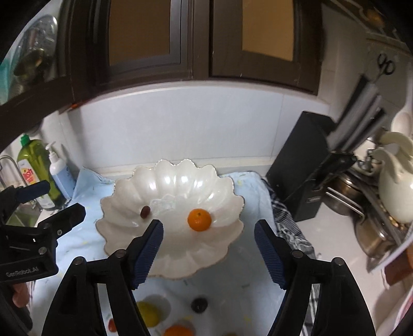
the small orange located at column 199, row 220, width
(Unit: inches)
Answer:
1.8 inches
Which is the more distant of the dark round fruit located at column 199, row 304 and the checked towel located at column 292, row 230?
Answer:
the checked towel
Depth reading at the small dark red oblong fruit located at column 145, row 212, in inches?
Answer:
12.8 inches
